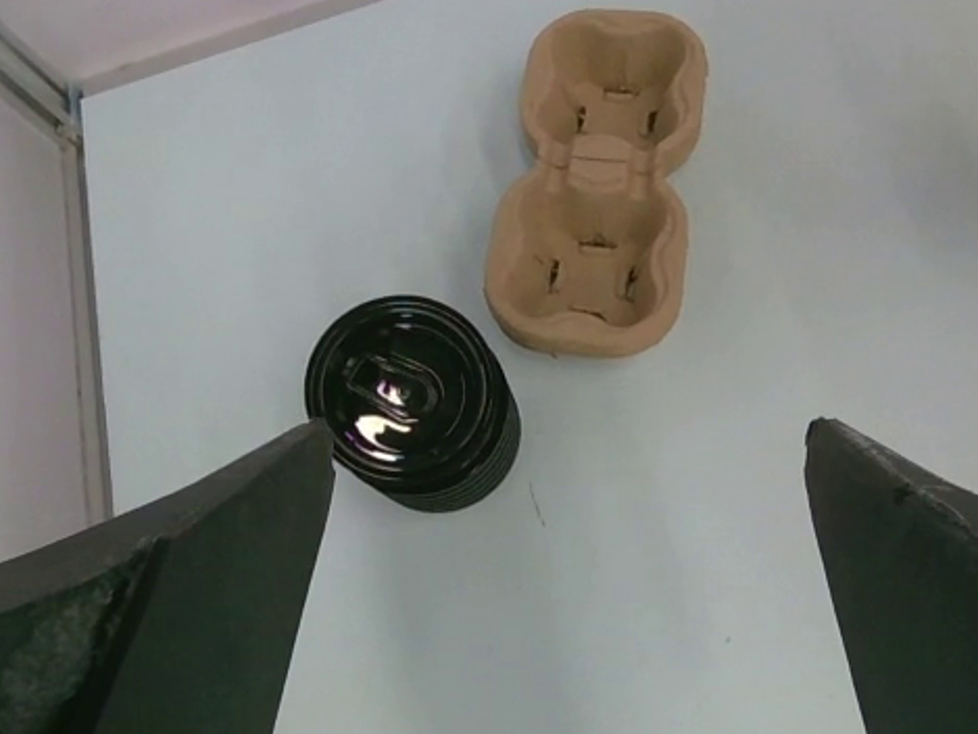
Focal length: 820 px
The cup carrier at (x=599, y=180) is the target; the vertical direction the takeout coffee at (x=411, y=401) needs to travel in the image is up.
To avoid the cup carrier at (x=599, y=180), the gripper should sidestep left.
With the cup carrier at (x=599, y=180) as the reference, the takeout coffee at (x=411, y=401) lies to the left in the picture.
